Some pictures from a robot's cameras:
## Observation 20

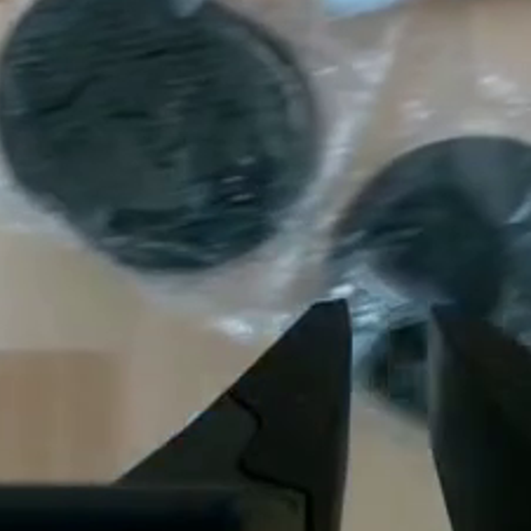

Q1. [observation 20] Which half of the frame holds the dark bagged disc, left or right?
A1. left

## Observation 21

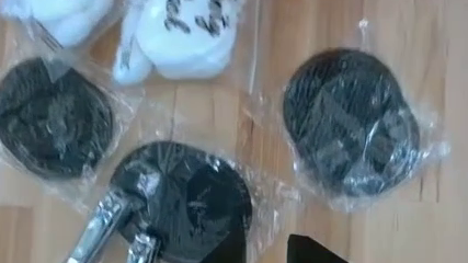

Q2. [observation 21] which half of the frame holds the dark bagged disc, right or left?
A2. right

